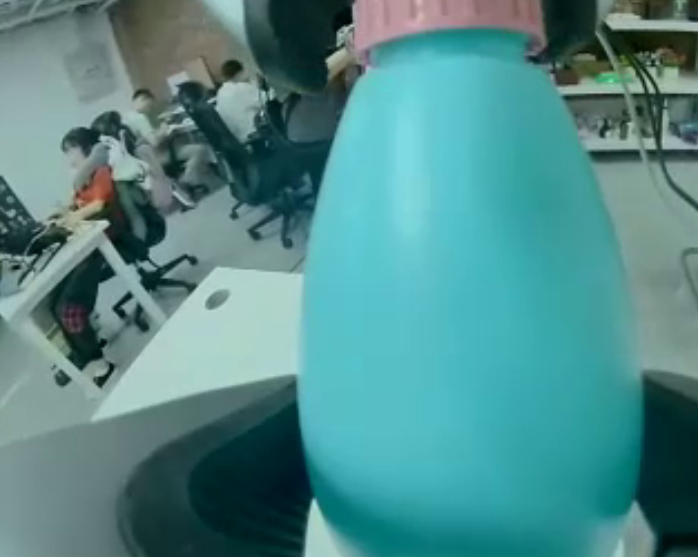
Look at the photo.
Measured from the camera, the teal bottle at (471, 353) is 5.8 cm away.
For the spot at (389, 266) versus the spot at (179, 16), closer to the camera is the spot at (389, 266).
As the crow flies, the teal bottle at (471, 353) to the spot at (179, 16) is 500.6 cm.
